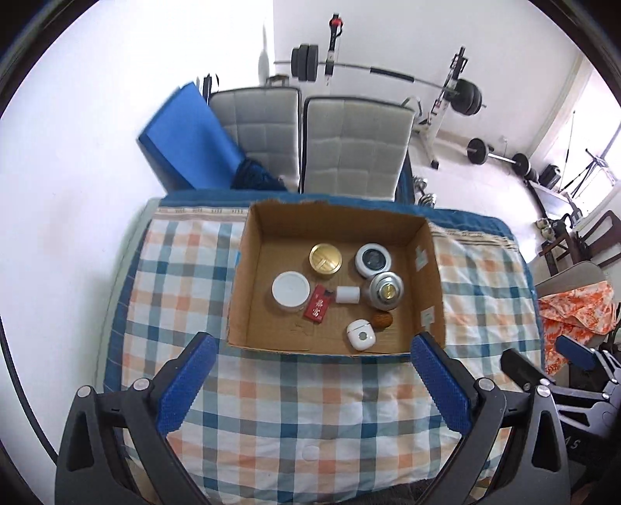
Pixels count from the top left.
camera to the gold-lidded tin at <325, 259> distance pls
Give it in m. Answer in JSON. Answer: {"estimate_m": 0.461}
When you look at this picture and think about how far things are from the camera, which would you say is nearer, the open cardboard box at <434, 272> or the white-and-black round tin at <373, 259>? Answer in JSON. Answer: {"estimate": "open cardboard box"}
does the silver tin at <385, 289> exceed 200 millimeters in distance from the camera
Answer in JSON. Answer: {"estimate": true}
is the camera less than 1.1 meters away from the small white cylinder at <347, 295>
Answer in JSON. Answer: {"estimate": true}
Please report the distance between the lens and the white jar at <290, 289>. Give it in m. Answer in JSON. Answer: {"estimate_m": 0.419}
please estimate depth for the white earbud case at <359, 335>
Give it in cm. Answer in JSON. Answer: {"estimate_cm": 40.7}
